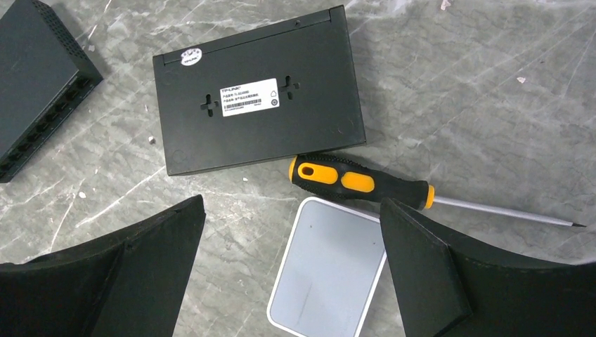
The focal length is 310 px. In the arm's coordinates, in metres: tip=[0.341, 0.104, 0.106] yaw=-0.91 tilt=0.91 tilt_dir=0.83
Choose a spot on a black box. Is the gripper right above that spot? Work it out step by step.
Black box: at (259, 102)
Where the gripper would land: (318, 195)
Gap right in the image ≈ -0.044 m
Gap up in the image ≈ 0.069 m
Image right, in the arm's axes = (cos(yaw), sin(yaw)) = (cos(-0.91), sin(-0.91)) = (0.614, -0.790)
Image up, in the arm's axes = (-sin(yaw), cos(yaw)) = (0.790, 0.614)
Move = gap right × image right + gap up × image up = -0.044 × (0.614, -0.790) + 0.069 × (0.790, 0.614) = (0.027, 0.077) m
Goal = tip + move = (0.341, 0.104) + (0.027, 0.077) = (0.368, 0.181) m
Distance to move = √(0.027² + 0.077²) = 0.082 m
Lined up (within 0.02 m)? 0.082 ≥ 0.02, so no
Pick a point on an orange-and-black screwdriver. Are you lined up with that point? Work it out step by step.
Orange-and-black screwdriver: at (327, 175)
Where the gripper would land: (318, 195)
Gap right in the image ≈ 0.007 m
Gap up in the image ≈ 0.014 m
Image right, in the arm's axes = (cos(yaw), sin(yaw)) = (cos(-0.91), sin(-0.91)) = (0.614, -0.790)
Image up, in the arm's axes = (-sin(yaw), cos(yaw)) = (0.790, 0.614)
Move = gap right × image right + gap up × image up = 0.007 × (0.614, -0.790) + 0.014 × (0.790, 0.614) = (0.015, 0.003) m
Goal = tip + move = (0.341, 0.104) + (0.015, 0.003) = (0.356, 0.107) m
Distance to move = √(0.015² + 0.003²) = 0.015 m
Lined up (within 0.02 m)? 0.015 < 0.02, so yes
